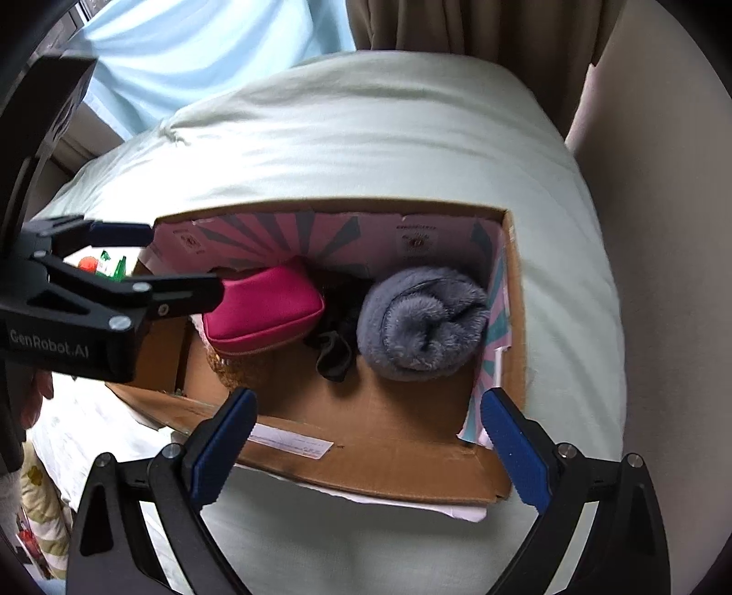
width of the rolled grey fleece in mm? A rough figure will do. Tell me briefly.
=> Approximately 78mm.
Depth-wise, the rolled grey fleece or the magenta leather pouch: which comes first? Tell me briefly.
=> Pretty sure it's the rolled grey fleece.
Judging from the image, how far is the rolled grey fleece at [423, 323] from the brown cardboard box at [412, 451] in mm? A rough figure will do. Tell me briefly.
=> Roughly 85mm in a straight line.
